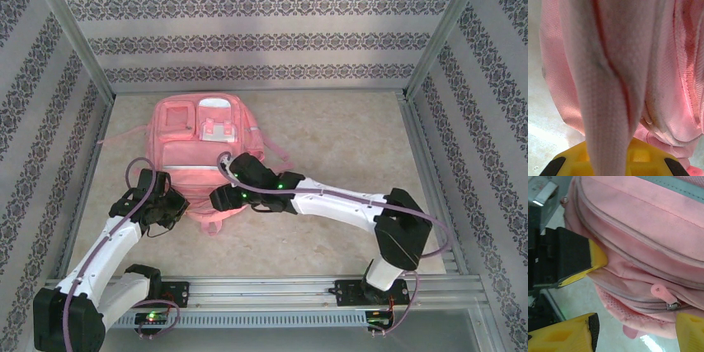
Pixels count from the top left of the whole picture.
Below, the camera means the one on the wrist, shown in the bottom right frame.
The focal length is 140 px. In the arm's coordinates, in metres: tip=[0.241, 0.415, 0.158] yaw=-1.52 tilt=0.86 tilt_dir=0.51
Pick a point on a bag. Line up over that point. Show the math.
Bag: at (673, 223)
Where the gripper would land: (664, 316)
Gap right in the image ≈ 0.022 m
Gap up in the image ≈ 0.084 m
Image right, in the arm's axes = (cos(yaw), sin(yaw)) = (cos(-1.52), sin(-1.52)) = (0.051, -0.999)
Image up, in the arm's axes = (-sin(yaw), cos(yaw)) = (0.999, 0.051)
Move = gap right × image right + gap up × image up = 0.022 × (0.051, -0.999) + 0.084 × (0.999, 0.051) = (0.085, -0.018) m
Target = tip + move = (0.241, 0.415) + (0.085, -0.018) = (0.326, 0.397) m
Length of the move = √(0.085² + (-0.018)²) = 0.087 m
Already lined up (within 0.02 m)? 0.087 ≥ 0.02, so no
